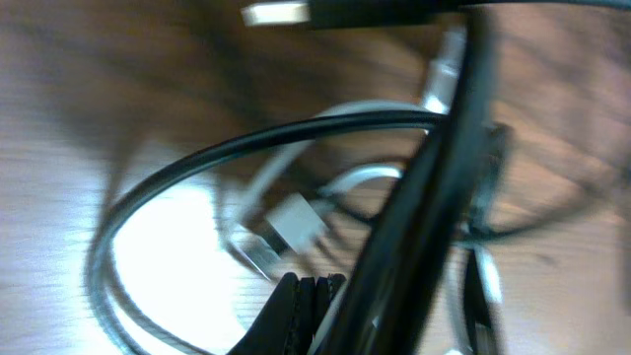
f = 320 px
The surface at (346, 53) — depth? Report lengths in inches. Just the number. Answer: 3.6
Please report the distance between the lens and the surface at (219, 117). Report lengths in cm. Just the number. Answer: 8.8
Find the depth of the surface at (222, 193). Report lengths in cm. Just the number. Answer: 9.8
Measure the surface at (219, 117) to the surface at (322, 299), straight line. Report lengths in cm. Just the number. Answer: 5.5
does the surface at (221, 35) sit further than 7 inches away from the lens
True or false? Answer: False
